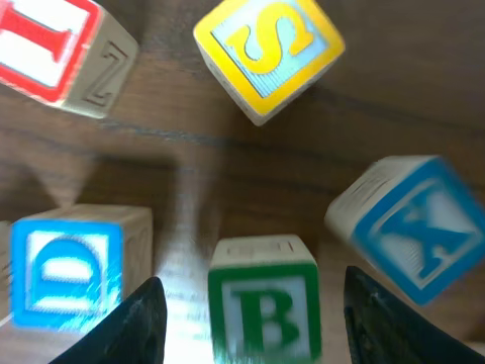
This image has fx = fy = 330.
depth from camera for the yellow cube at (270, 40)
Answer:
around 8cm
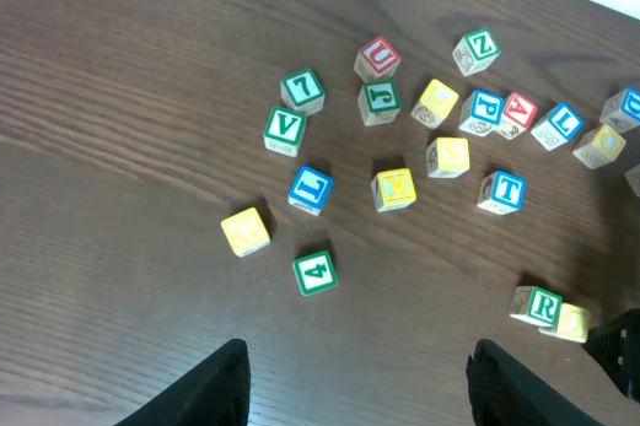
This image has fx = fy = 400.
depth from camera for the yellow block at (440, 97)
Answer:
around 37cm
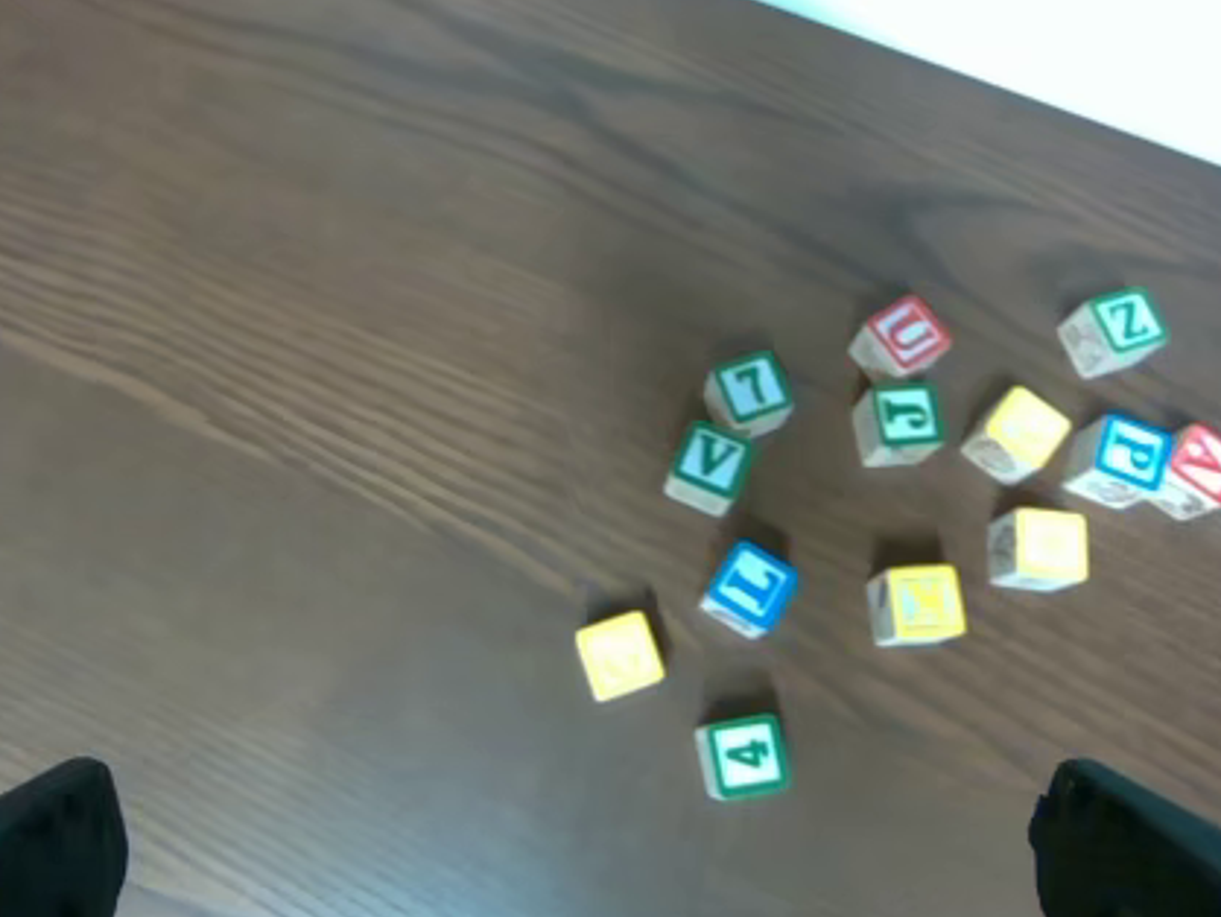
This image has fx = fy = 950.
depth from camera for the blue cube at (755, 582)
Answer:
around 41cm
